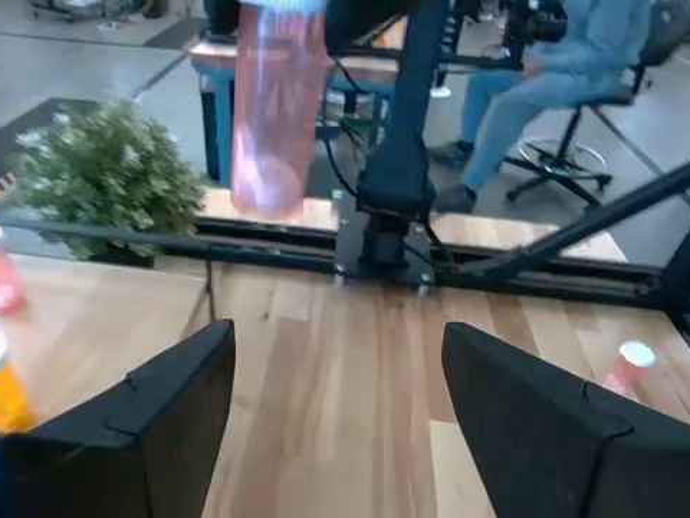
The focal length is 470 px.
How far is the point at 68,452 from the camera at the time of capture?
3.9 cm

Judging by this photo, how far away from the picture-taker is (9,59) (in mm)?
3663

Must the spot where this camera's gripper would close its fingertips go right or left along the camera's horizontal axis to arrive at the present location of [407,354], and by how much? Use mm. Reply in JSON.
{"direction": "right", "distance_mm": 67}

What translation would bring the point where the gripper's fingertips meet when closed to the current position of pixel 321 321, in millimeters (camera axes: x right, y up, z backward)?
(-30, -54, -440)

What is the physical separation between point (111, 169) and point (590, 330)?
0.572m

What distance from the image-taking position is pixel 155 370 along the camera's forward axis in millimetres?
74

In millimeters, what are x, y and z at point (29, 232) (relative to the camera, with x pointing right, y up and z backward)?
(-306, 26, -425)

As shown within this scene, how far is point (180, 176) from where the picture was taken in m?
0.470

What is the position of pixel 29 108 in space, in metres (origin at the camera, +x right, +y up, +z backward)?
(-2.140, 1.021, -2.971)

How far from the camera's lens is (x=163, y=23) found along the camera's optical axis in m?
4.929

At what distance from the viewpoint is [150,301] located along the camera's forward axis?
33.8cm

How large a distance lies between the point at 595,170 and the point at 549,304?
101.63 inches

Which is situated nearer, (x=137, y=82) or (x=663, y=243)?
(x=663, y=243)

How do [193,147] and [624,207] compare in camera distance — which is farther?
[193,147]

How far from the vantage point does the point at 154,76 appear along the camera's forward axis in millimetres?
3587

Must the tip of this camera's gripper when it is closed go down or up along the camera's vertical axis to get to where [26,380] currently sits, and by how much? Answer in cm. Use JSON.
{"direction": "down", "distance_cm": 5.5}

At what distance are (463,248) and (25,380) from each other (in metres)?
0.525

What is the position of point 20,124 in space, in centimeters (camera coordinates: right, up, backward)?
(-205.5, 85.4, -277.2)

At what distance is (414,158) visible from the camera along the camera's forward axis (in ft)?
1.720

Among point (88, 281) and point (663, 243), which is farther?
point (663, 243)

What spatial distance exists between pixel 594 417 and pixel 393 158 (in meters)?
0.482

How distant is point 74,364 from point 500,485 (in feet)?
0.933

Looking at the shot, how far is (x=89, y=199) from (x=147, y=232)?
61mm

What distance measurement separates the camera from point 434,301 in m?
0.601

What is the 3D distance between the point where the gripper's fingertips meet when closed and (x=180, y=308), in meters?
0.257

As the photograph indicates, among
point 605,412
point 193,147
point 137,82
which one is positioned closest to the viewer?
point 605,412

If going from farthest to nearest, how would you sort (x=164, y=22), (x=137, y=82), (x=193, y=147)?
1. (x=164, y=22)
2. (x=137, y=82)
3. (x=193, y=147)
